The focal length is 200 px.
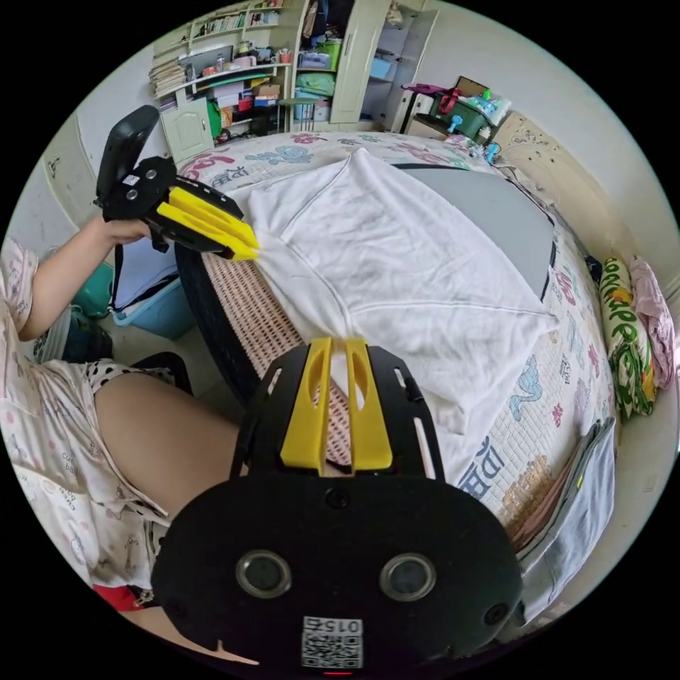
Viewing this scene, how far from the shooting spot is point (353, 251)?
393 mm

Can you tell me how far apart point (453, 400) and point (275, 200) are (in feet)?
2.044

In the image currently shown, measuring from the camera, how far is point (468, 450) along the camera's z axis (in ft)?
1.009

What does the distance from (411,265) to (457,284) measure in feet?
0.395

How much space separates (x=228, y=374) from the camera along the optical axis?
33.6 centimetres

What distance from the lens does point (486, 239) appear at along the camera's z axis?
50.7cm

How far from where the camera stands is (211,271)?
1.234 feet

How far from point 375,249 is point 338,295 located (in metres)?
0.148

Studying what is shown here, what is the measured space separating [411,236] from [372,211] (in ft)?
0.402

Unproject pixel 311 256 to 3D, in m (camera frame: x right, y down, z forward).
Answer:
(-0.061, -0.188, 0.383)

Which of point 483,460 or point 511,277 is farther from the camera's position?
point 511,277

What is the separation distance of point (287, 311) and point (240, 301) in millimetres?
108

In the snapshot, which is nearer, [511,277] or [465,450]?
[465,450]

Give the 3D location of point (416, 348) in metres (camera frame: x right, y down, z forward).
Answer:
(0.135, 0.000, 0.344)

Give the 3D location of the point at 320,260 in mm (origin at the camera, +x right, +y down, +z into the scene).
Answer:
(-42, -176, 380)

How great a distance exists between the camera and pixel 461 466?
0.988 feet

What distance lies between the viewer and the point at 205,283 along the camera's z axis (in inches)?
14.74

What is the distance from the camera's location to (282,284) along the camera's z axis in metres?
0.356

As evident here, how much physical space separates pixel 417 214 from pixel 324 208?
0.255 metres

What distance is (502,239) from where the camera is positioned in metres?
0.532
